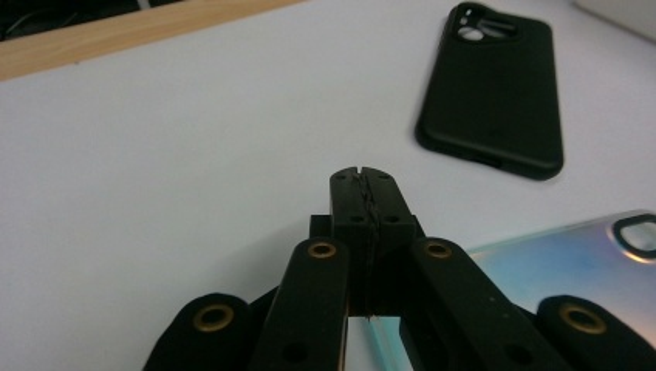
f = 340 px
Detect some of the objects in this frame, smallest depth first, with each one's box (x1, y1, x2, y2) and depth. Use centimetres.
iridescent phone case: [371, 210, 656, 371]; 14.7 cm
black phone case: [416, 3, 565, 179]; 19.8 cm

